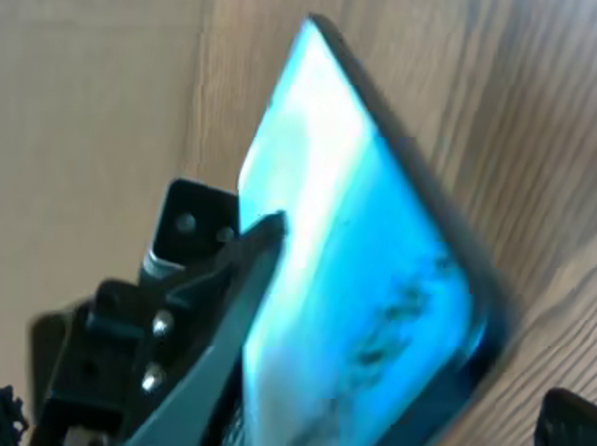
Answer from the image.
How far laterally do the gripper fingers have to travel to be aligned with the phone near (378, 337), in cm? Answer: Right 1.8 cm
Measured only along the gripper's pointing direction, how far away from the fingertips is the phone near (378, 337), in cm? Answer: ~0.8 cm
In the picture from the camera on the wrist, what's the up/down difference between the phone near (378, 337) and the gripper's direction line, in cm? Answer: Up 1.1 cm
